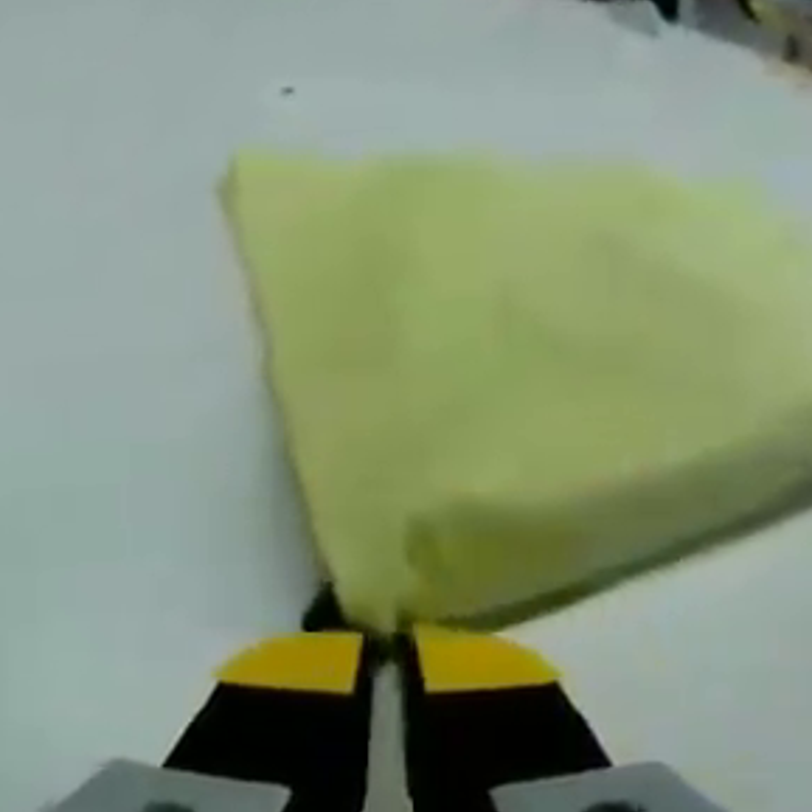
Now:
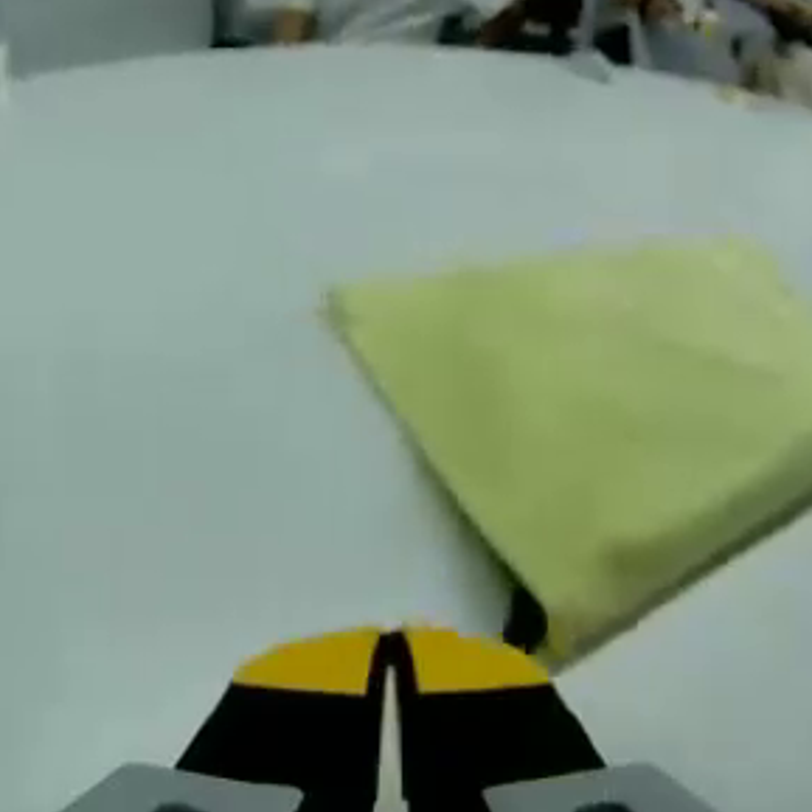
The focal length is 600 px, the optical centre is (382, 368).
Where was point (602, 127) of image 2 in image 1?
[657, 82]
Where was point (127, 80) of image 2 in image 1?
out of view
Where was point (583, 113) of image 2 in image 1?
[633, 63]
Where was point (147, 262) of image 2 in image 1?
[40, 230]
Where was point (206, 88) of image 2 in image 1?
[187, 1]
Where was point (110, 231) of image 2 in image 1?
[9, 181]
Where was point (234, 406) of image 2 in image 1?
[111, 511]
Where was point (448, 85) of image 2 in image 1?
[476, 15]
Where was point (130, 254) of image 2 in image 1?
[22, 216]
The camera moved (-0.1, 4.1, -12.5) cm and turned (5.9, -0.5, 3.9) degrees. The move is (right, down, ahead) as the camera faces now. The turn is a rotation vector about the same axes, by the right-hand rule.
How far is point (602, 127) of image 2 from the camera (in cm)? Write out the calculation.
Match in image 1: (657, 82)
Lens distortion: too large to triangulate
Depth: about 73.0 cm
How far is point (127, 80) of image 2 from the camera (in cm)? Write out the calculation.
Match in image 1: out of view, so can't triangulate
Depth: about 76.1 cm
